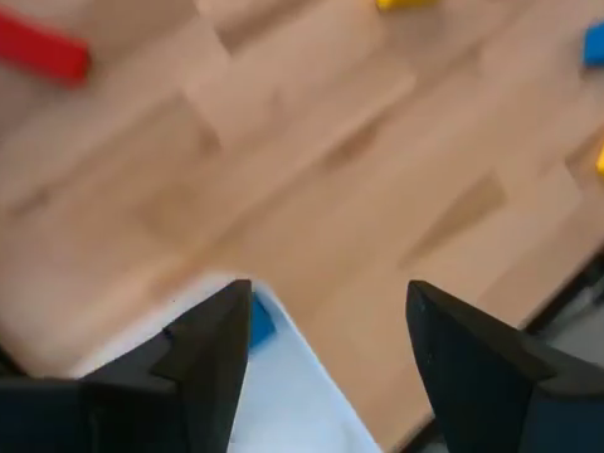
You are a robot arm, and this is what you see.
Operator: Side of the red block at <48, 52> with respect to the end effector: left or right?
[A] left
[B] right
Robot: A
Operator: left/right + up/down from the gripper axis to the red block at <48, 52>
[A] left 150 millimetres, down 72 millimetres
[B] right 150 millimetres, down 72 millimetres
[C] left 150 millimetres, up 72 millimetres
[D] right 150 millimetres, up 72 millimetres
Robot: C
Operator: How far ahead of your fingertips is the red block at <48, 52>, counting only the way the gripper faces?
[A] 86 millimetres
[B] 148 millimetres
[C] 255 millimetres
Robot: B
